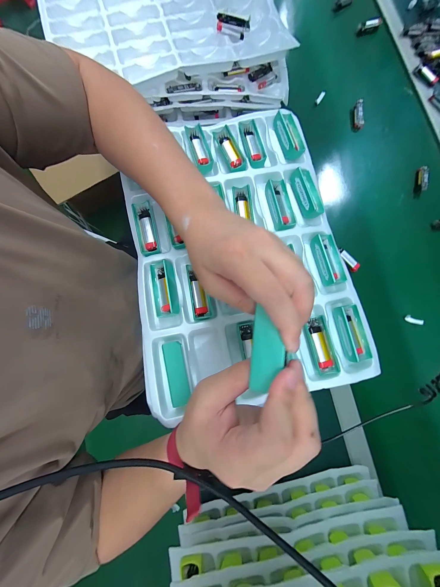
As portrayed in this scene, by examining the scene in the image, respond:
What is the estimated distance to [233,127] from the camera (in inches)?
14.93

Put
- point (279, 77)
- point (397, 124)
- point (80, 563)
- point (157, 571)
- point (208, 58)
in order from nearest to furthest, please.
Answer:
point (80, 563) < point (208, 58) < point (279, 77) < point (397, 124) < point (157, 571)

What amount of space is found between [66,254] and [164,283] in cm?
12.1

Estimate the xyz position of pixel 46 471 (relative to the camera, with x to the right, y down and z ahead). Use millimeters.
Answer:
(-174, 177, 216)

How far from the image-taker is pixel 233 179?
346mm

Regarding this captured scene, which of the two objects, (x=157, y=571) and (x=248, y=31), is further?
(x=157, y=571)

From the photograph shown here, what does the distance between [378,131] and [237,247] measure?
2.258 feet

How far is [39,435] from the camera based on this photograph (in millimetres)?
195

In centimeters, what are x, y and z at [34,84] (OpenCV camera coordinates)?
(-16.7, -18.8, 19.5)

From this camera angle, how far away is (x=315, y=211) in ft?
1.117

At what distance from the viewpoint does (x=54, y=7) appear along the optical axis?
17.96 inches

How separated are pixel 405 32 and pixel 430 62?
0.119 meters

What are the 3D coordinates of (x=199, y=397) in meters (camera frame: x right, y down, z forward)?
(-0.017, 0.086, 0.180)

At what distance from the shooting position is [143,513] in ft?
0.798

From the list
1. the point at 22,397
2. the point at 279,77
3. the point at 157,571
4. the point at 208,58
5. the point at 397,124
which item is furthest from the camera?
the point at 157,571

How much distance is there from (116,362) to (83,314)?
0.110 meters

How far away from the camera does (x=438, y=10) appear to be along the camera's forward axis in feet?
2.066

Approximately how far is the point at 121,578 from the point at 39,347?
2018mm

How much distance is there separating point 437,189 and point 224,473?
0.721m

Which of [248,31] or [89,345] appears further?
[248,31]

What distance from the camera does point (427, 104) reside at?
22.44 inches

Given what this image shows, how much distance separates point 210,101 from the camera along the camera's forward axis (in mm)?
460

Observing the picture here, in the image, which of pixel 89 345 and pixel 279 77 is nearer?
pixel 89 345
